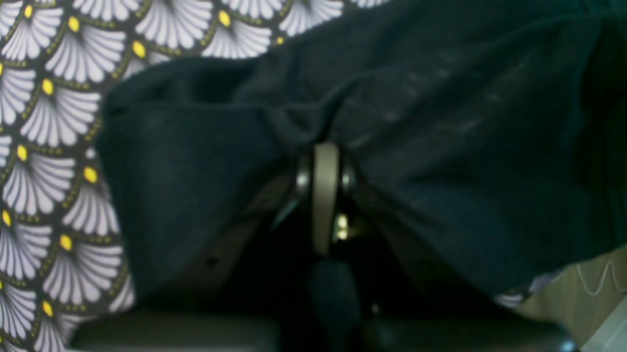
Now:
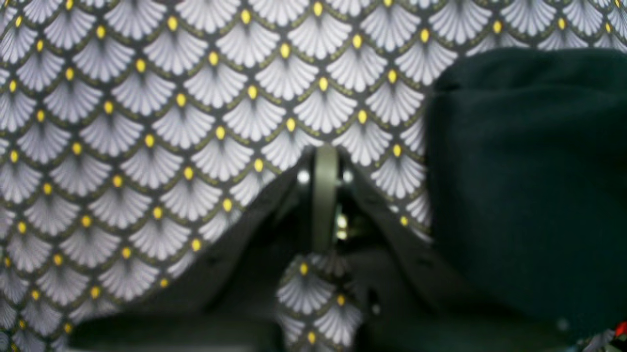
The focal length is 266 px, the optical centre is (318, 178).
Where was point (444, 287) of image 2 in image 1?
on the gripper
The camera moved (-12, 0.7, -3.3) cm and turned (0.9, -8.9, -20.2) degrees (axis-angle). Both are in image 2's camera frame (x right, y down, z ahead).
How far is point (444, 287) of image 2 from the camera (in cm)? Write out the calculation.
Same point in image 1: it moves with the camera, so can't triangulate
Depth ≈ 5.9 cm
